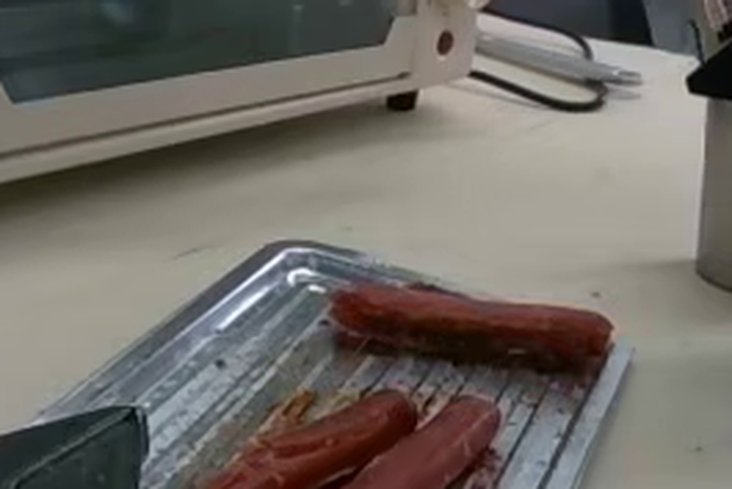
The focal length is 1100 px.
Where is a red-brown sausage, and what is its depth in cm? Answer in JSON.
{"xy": [404, 319], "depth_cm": 36.5}
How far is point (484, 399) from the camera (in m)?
0.34
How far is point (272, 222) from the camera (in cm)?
46.7
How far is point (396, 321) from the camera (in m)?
0.36
